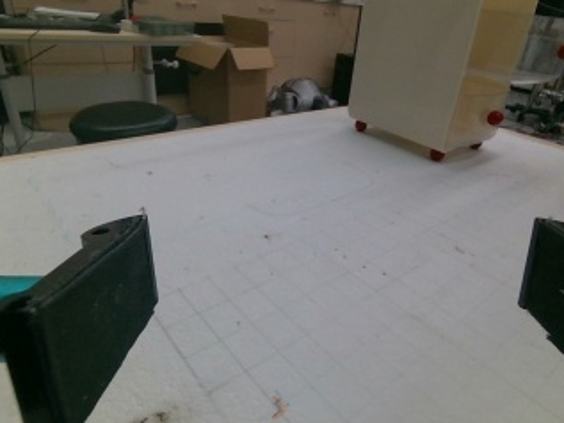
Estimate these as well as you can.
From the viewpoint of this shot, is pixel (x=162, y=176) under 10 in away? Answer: No.
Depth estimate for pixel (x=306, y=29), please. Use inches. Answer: About 107.7 in.
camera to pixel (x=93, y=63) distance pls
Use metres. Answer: About 1.793 m.
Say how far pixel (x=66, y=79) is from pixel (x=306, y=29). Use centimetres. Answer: About 166.1 cm.
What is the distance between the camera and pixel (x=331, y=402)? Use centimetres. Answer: About 17.2 cm.
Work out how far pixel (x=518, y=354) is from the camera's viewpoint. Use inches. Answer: About 7.9 in.
